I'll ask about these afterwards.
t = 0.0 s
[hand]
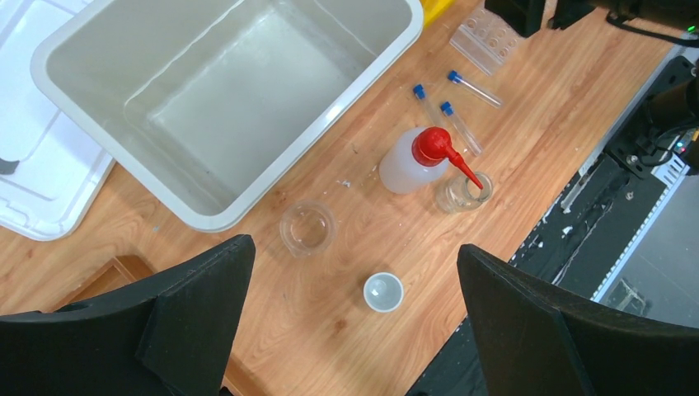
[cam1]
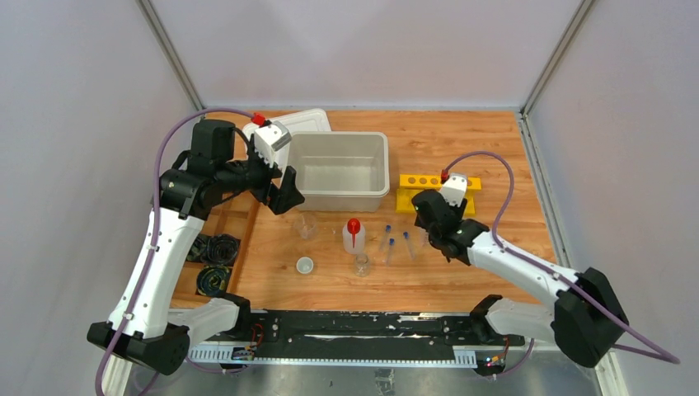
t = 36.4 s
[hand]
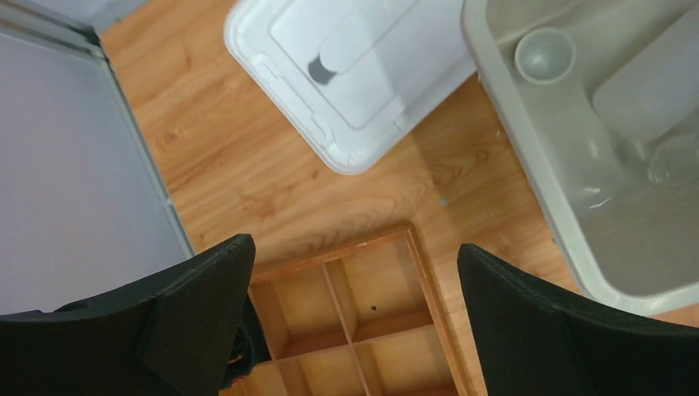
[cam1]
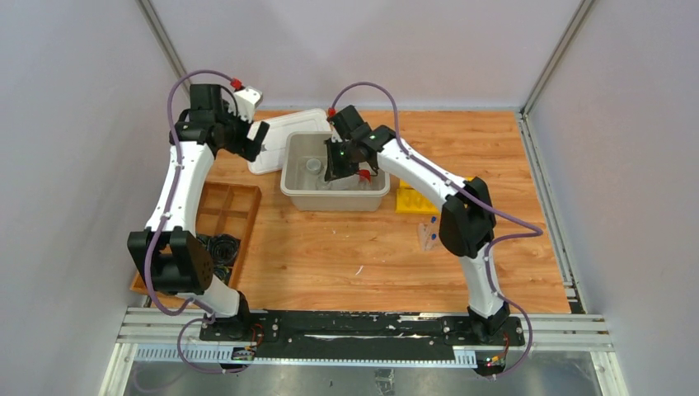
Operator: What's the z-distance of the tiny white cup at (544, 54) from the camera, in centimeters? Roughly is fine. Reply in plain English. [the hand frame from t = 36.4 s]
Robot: The tiny white cup at (544, 54) is at a depth of 31 centimeters.
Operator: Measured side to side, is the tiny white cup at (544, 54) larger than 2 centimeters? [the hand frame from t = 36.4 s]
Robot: yes
